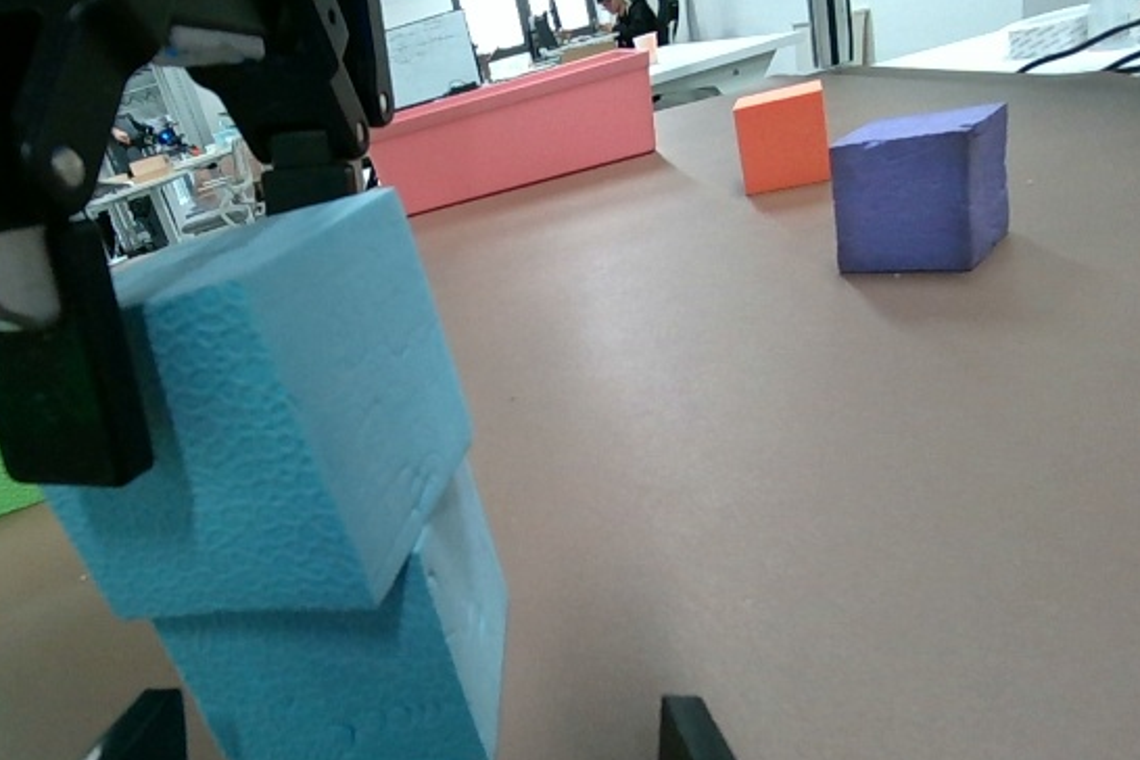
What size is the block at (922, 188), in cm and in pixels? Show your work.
Physical size ≈ 7.9 cm
Endpoints: (835, 191), (1008, 186)
Size in pixels = √((1008 - 835)² + (191 - 186)²) = 173 px
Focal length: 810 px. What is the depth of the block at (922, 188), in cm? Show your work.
Depth = focal length × physical size / size in pixels = 810 × 7.9 / 173 = 37.0 cm
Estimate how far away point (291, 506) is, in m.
0.134
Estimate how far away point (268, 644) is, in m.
0.160
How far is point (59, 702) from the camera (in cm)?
23.8
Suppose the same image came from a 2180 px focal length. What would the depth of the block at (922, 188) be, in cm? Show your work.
Depth = focal length × physical size / size in pixels = 2180 × 7.9 / 173 = 99.5 cm
